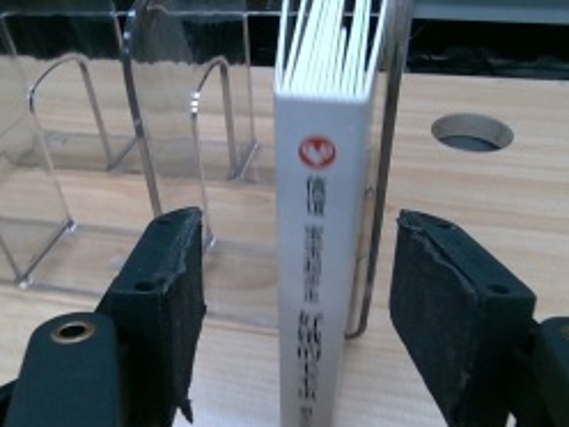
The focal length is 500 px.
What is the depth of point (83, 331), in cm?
7.0
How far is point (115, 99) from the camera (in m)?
0.293
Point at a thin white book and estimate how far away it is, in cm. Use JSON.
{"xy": [310, 92], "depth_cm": 8.5}
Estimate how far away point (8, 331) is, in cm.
22.3
